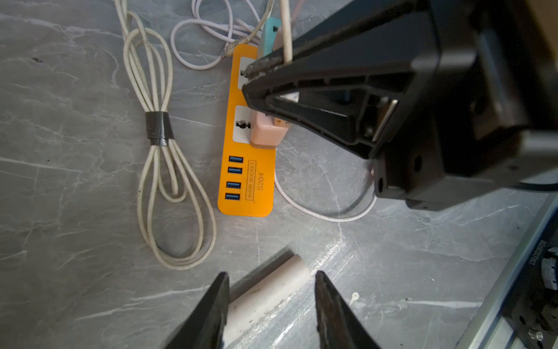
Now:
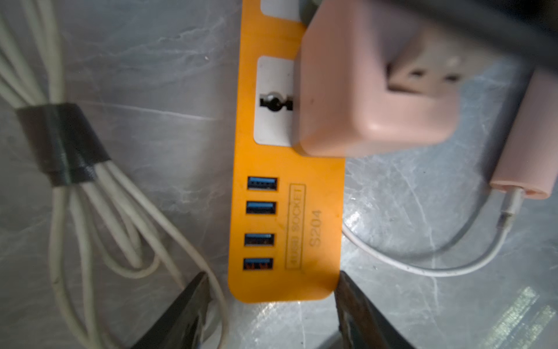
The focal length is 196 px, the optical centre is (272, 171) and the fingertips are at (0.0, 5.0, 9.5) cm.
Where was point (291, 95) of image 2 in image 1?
[249, 121]
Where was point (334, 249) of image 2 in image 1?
[270, 192]
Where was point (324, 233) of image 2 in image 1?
[265, 184]
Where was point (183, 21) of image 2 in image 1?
[205, 80]
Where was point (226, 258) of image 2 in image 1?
[217, 192]
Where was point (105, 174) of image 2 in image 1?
[171, 144]
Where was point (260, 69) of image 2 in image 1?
[236, 110]
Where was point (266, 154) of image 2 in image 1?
[238, 146]
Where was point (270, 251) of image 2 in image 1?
[238, 190]
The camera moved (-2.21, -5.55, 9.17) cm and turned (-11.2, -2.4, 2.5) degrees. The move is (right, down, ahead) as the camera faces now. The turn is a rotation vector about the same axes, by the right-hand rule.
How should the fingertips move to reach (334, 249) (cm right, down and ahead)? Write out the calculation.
Match in image 1: (270, 192)
Lens distortion: small
With the camera's turn undone = (270, 192) rotated by (11.2, 2.4, -2.5) degrees = (278, 153)
Parallax in y = 153 - 249 = -96 px
Pixels from centre = 153 - 171 = -18 px
Depth = (focal length * move down - pixels from centre * move ahead) / parallax = (196 * (-5.55) - (-18) * 9.17) / (-96) = (-1087.8 - (-165.06)) / (-96) = -922.74 / (-96) = 9.6 cm
Right of the camera ~ 3.1 cm
Down from the camera ~ 3.6 cm
Offset = (right, down, depth) - fingertips = (3.1, 3.6, 9.6) - (0.0, 5.0, 9.5) = (3.1, -1.4, 0.1) cm
Between the fingers? maybe
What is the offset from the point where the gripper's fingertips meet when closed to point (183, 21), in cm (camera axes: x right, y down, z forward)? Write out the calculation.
Match in image 1: (205, 80)
Lens distortion: small
With the camera's turn undone = (205, 80) rotated by (11.2, 2.4, -2.5) degrees = (202, 33)
Parallax in x = 202 - 183 = 19 px
Pixels from centre = 202 - 272 = -70 px
Depth = (focal length * move right - pixels from centre * move ahead) / parallax = (196 * (-2.21) - (-70) * 9.17) / 19 = (-433.16 - (-641.9)) / 19 = 208.74 / 19 = 11.0 cm
Right of the camera ~ -5.0 cm
Down from the camera ~ -7.9 cm
Offset = (right, down, depth) - fingertips = (-5.0, -7.9, 11.0) - (0.0, 5.0, 9.5) = (-5.0, -12.9, 1.5) cm
Between the fingers? no
